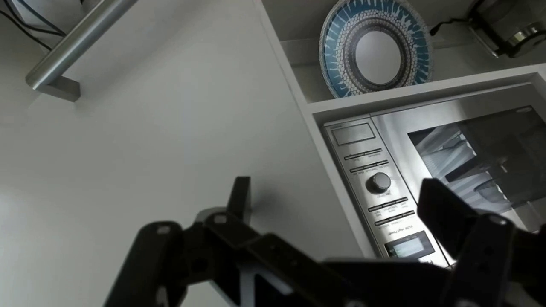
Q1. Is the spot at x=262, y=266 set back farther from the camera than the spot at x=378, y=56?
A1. no

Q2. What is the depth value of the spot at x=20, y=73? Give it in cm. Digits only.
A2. 83.6

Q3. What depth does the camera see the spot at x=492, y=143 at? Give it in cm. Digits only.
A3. 55.2

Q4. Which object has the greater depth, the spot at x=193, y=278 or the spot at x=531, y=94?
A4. spot at x=531, y=94

